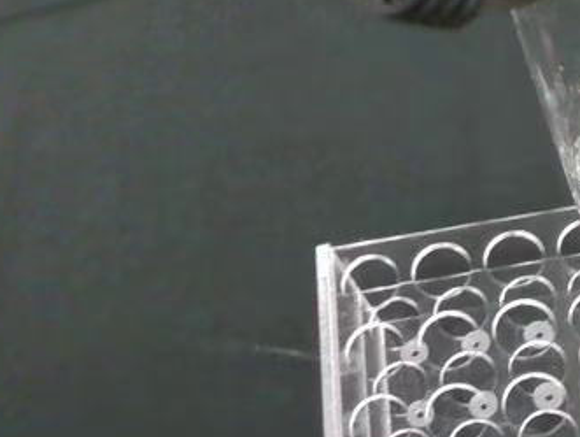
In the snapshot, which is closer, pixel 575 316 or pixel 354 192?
pixel 575 316

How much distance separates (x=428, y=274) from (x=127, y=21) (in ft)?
0.716

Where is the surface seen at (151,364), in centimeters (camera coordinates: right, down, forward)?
(-5.7, 6.0, 44.6)

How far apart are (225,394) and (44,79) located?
200mm

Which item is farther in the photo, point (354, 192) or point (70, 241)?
point (70, 241)

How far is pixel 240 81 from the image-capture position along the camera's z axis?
501mm

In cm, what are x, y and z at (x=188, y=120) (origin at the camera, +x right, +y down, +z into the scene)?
(-4.7, -4.5, 50.0)

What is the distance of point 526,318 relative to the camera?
1.299ft

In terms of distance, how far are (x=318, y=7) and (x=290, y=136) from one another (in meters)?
0.070

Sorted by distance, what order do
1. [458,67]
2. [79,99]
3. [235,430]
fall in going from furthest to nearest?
[79,99] → [458,67] → [235,430]

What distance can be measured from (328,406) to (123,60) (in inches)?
10.12

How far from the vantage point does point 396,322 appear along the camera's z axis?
0.411 metres

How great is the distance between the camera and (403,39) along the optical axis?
48.1 cm

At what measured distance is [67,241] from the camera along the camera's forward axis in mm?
490

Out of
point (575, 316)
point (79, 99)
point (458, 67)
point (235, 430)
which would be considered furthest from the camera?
point (79, 99)

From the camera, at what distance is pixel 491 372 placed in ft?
1.286

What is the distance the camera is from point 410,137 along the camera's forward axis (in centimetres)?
45.6

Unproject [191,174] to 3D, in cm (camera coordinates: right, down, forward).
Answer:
(-4.4, -2.0, 48.5)

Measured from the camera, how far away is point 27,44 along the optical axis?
55.6cm

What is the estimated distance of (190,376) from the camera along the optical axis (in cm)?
43.8

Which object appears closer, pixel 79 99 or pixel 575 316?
pixel 575 316

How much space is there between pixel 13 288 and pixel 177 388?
0.099 metres

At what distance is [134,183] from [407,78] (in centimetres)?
13.3
